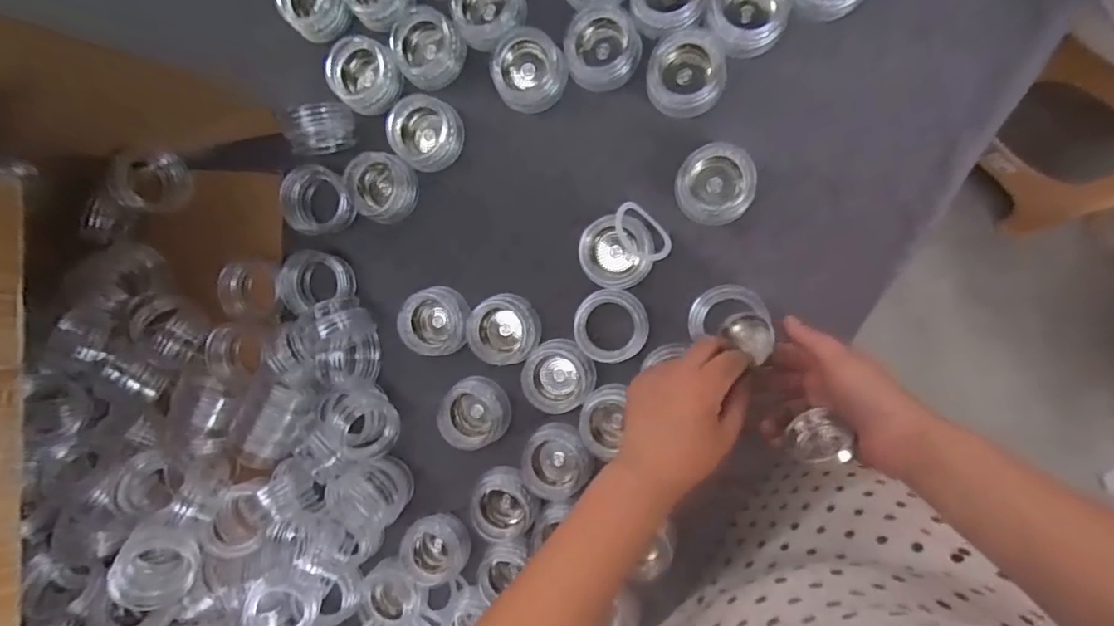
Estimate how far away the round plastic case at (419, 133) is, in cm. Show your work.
Edges: (386, 133), (464, 133)
Physical size: about 7.2 cm
Size in pixels = 464 - 386 = 78 px
Focal length: about 540 px
Distance from the camera = focal length * physical size / size in pixels = 540 * 7.2 / 78 = 49.8 cm
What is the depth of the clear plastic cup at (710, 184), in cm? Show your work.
Edges: (715, 142), (715, 226)
Physical size: about 7.1 cm
Size in pixels = 226 - 142 = 84 px
Distance from the camera = focal length * physical size / size in pixels = 540 * 7.1 / 84 = 45.6 cm
